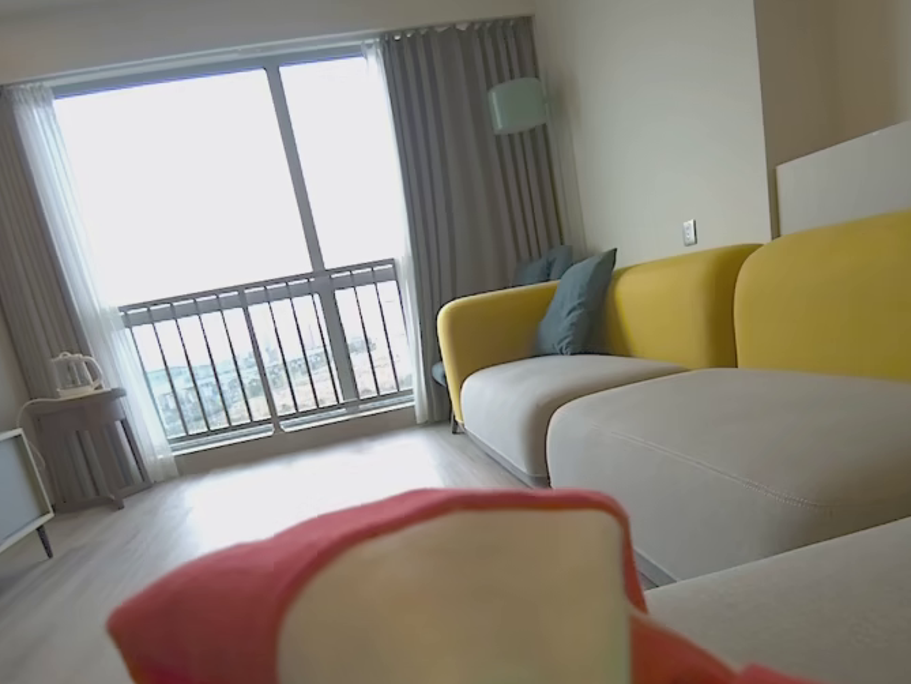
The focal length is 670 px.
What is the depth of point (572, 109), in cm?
320.9
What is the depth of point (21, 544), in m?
2.721
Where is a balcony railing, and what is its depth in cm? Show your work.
Pixel: (282, 350)
Opposite edges: (257, 282), (284, 425)
Apparent size = sqrt((284 - 257)^2 + (425 - 282)^2) = 146 px
Actual size ≈ 78.2 cm
Distance from the camera = focal length * actual size / apparent size = 670 * 78.2 / 146 = 358.9 cm
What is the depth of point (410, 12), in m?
3.335
